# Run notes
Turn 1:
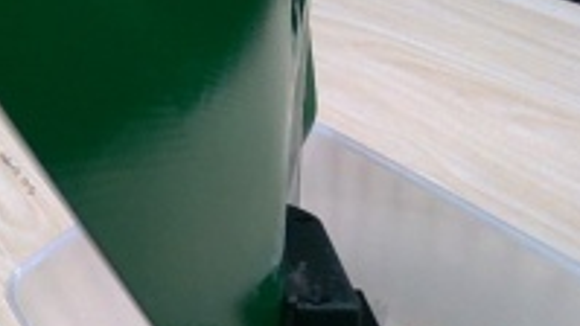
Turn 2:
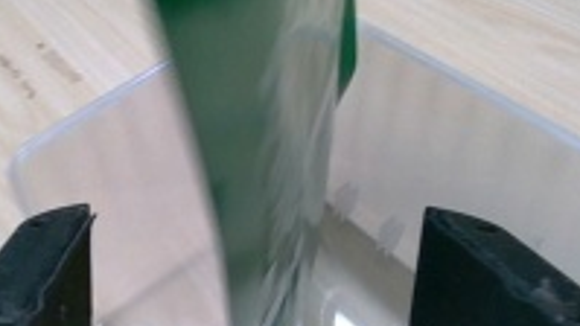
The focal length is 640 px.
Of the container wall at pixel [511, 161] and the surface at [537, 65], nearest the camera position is the container wall at pixel [511, 161].
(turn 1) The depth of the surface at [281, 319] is 0.074 m.
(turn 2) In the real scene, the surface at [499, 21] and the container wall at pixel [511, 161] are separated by 0.187 m, point to point.
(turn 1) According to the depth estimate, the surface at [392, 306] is 0.266 m from the camera.
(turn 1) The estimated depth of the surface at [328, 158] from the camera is 0.247 m.
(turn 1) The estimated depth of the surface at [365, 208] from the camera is 0.247 m.
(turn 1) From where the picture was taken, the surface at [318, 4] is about 0.467 m away.
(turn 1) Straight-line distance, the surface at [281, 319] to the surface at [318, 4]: 0.414 m.
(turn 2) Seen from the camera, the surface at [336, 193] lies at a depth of 0.285 m.
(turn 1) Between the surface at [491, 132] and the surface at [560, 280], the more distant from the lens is the surface at [491, 132].
